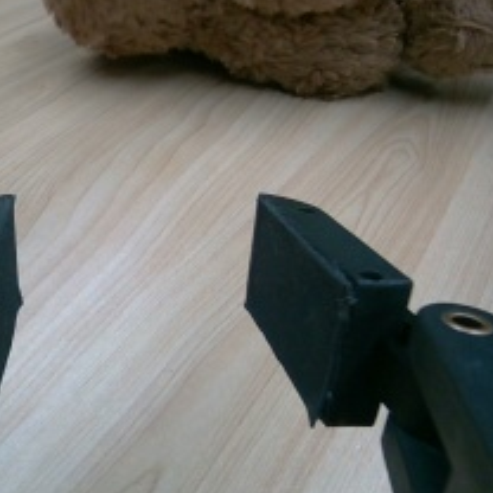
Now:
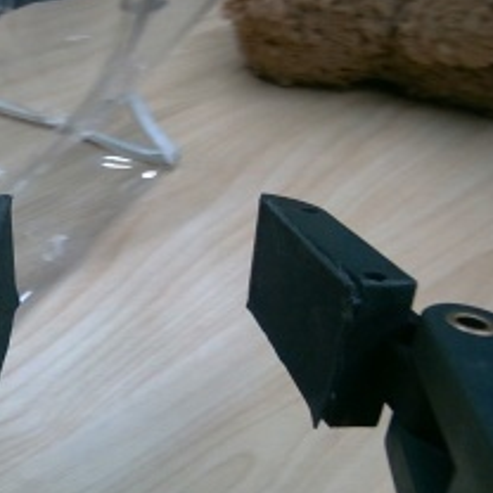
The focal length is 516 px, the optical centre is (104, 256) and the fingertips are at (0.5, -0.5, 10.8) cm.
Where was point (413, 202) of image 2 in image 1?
[231, 209]
